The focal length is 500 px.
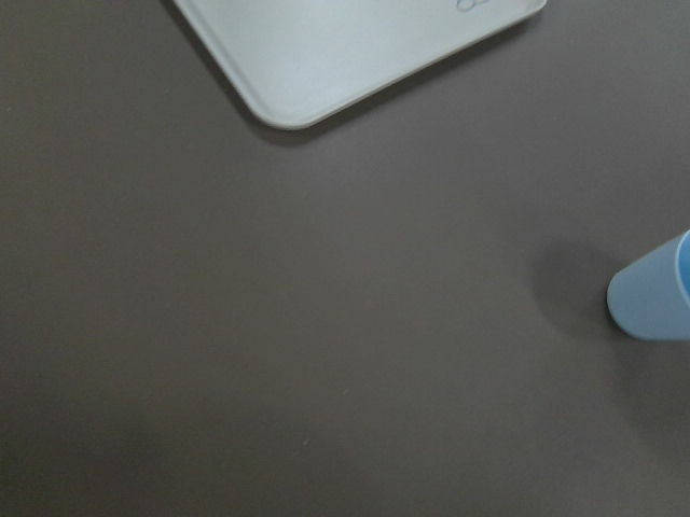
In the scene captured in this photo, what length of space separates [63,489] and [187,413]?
0.263ft

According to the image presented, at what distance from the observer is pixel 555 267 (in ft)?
1.264

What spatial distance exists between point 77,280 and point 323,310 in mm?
163

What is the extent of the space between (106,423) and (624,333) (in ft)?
1.206

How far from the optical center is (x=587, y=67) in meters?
0.447

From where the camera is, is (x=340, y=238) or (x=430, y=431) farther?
(x=340, y=238)

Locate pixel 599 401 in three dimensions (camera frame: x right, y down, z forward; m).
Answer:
(0.183, 0.101, 0.361)

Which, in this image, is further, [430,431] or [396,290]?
[396,290]

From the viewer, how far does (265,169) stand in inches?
14.57

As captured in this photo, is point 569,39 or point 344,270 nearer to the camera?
point 344,270

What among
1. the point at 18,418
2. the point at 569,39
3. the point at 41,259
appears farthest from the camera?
the point at 569,39

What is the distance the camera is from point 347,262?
1.181 ft

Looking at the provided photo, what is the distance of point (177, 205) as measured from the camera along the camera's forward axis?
0.352 meters

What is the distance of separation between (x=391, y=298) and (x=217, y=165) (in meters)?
0.159

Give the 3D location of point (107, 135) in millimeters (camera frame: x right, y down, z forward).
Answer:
(-171, -91, 359)

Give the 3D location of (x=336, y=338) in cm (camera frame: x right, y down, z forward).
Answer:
(-0.6, 5.3, 34.4)

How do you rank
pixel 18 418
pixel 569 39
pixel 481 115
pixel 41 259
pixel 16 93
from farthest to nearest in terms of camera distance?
1. pixel 569 39
2. pixel 481 115
3. pixel 16 93
4. pixel 41 259
5. pixel 18 418

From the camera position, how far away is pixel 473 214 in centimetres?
38.7

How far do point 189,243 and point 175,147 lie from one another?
2.96 inches

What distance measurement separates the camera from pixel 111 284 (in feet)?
1.083

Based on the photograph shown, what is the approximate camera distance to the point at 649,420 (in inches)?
14.26

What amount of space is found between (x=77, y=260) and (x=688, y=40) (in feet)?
1.864

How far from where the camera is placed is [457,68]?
424mm
